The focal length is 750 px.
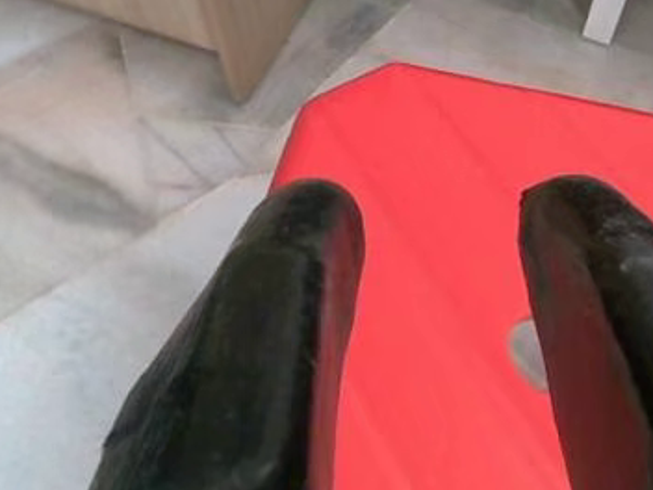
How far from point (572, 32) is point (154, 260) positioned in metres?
0.588

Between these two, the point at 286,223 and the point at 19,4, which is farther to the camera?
the point at 19,4

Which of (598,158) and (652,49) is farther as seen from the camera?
(652,49)

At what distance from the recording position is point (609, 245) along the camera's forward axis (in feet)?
0.231

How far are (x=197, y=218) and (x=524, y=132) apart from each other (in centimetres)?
56.2

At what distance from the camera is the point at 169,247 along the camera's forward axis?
2.746ft

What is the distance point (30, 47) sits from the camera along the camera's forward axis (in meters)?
0.971

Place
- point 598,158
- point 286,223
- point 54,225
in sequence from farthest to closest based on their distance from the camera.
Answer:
point 54,225
point 598,158
point 286,223

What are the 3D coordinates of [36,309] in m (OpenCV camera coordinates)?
(-0.298, 0.063, 0.820)

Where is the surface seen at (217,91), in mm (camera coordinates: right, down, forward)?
(-133, -189, 922)

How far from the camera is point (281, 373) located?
6.2cm

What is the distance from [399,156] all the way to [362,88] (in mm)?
44

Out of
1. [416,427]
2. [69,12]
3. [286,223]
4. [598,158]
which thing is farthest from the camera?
[69,12]

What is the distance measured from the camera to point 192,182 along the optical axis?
2.854 feet

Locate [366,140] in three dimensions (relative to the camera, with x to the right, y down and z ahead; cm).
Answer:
(1.8, -4.9, 34.3)

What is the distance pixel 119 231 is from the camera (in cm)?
85.1

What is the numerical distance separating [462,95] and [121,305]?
1.818ft

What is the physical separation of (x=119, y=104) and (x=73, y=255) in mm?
198

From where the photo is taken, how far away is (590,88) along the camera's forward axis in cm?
88.4

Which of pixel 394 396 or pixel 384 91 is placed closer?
pixel 394 396

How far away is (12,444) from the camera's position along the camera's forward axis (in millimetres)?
762

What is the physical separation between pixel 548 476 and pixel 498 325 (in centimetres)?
5.9

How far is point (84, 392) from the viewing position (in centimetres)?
77.7
